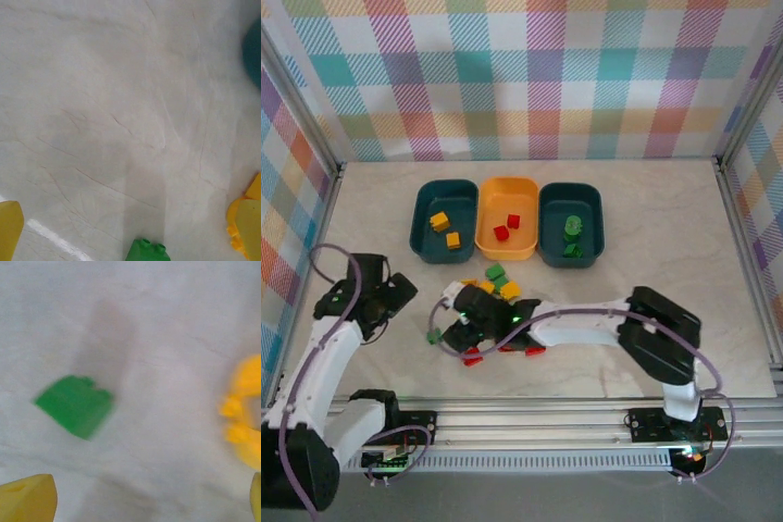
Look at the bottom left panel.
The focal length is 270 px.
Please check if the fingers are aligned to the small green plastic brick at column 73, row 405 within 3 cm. No.
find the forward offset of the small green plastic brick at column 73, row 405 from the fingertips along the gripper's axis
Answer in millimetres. Approx. 66 mm.
